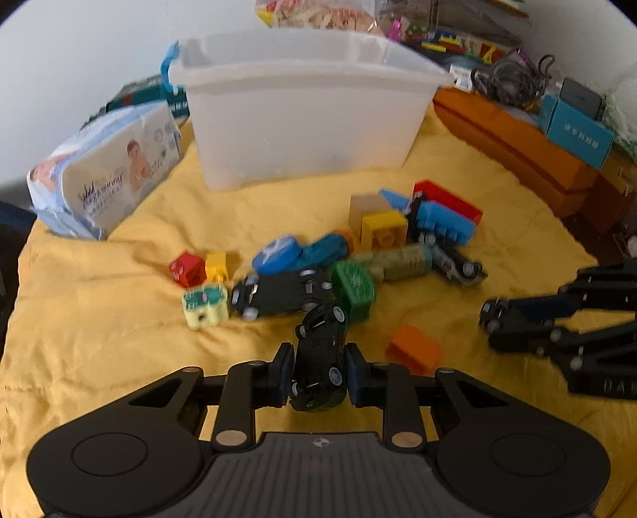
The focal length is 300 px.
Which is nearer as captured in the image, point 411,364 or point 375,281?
point 411,364

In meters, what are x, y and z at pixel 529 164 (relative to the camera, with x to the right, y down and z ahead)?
(0.311, -0.172, 0.329)

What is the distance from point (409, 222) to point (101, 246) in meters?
0.276

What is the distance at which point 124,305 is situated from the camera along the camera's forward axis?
0.186 m

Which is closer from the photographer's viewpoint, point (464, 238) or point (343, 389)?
point (343, 389)

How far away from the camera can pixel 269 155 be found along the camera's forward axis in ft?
0.888

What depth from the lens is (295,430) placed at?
5.79 inches

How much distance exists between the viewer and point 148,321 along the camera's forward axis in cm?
18.3

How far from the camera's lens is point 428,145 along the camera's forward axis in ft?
1.268

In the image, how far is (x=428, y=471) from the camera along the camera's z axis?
0.157 feet

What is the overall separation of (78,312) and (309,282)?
0.606 feet

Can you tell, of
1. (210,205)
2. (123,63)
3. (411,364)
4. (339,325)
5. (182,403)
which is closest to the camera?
(182,403)

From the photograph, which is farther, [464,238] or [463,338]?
[464,238]

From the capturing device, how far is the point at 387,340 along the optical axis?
18.8 centimetres

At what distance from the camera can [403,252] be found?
0.214 metres

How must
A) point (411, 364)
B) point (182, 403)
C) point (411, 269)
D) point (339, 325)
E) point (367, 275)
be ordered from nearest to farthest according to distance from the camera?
point (182, 403)
point (339, 325)
point (411, 364)
point (367, 275)
point (411, 269)

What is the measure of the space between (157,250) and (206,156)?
99 mm

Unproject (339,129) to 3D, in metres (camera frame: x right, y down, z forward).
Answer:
(0.021, -0.151, 0.267)

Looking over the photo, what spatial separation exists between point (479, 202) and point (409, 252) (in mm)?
157

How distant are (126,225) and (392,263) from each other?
24.5 centimetres

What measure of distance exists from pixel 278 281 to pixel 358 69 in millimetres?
184

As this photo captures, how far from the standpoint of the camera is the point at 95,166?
7.73 inches

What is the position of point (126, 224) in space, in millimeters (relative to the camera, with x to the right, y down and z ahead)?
(-185, -55, 241)
